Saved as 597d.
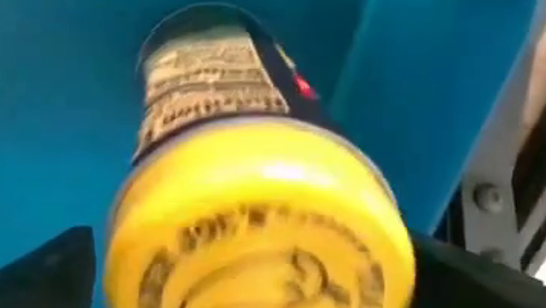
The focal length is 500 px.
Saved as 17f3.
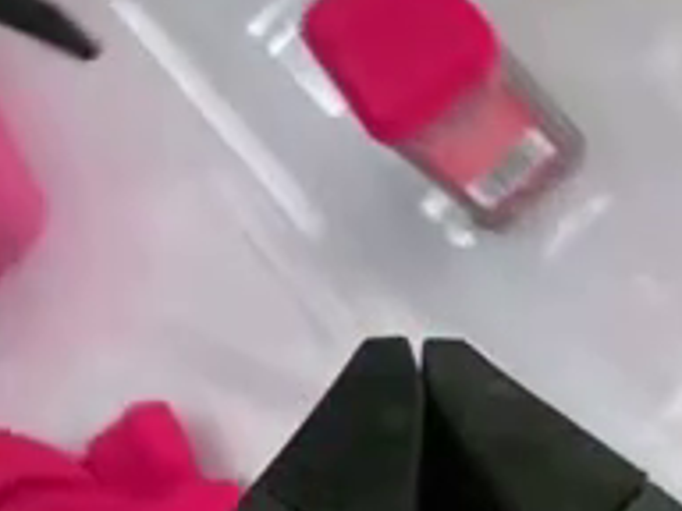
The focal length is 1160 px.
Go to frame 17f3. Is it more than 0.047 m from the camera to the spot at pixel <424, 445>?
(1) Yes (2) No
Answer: 1
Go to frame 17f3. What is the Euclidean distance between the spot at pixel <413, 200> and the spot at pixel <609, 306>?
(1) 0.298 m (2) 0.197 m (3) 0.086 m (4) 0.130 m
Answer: 3
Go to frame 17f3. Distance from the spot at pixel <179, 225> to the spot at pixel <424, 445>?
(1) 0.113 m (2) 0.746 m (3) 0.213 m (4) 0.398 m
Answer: 4
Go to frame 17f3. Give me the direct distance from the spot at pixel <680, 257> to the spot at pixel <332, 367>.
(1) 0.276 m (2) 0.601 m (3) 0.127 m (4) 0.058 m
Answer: 3
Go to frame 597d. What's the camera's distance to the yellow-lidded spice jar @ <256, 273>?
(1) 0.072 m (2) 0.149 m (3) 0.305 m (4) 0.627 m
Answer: 1
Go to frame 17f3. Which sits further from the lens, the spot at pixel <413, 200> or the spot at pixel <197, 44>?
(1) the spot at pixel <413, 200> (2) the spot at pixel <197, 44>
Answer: 2
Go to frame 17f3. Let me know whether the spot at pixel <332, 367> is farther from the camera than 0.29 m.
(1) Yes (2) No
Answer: 1
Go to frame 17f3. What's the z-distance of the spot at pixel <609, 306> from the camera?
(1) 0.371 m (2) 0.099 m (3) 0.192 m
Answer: 1
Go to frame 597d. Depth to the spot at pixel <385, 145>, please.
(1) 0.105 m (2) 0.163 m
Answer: 2
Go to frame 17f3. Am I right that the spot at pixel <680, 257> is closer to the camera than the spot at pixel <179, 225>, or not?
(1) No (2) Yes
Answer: 2
